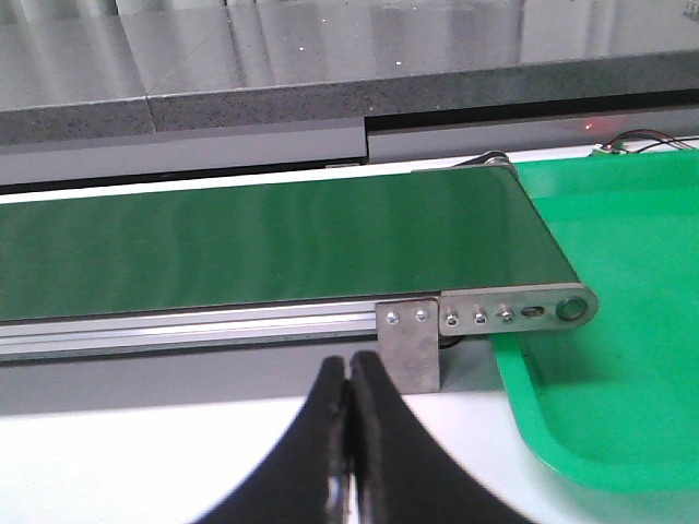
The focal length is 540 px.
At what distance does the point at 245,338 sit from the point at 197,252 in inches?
2.82

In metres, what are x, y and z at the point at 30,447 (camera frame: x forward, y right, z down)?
(0.310, -0.181, 0.113)

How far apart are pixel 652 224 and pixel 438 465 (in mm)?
440

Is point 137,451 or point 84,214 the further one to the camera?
point 84,214

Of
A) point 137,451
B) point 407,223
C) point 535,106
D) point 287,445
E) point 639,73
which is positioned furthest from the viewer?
point 535,106

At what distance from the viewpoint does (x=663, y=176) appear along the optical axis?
482 millimetres

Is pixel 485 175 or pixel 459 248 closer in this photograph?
pixel 459 248

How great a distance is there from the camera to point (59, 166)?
60.0 centimetres

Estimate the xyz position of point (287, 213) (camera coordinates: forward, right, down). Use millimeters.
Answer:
(371, -40, -25)

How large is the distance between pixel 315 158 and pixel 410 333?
0.35 meters

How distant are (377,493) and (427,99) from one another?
0.52m

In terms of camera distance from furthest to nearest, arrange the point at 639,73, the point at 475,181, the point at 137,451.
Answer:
the point at 639,73 > the point at 475,181 > the point at 137,451

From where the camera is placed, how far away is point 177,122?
1.840 feet

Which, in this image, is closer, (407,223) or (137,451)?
(137,451)

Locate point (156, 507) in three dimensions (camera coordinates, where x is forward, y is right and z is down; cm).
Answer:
(27.2, -9.5, 12.9)

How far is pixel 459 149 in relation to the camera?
1.971 feet

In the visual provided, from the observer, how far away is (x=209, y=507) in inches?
10.60

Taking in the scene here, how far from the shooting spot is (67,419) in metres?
0.33

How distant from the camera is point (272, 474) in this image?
72mm

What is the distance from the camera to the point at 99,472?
29.2 cm

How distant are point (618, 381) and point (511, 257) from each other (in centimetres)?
9.4

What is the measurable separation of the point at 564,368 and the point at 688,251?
168 millimetres

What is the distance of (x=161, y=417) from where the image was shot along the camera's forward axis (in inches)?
12.63
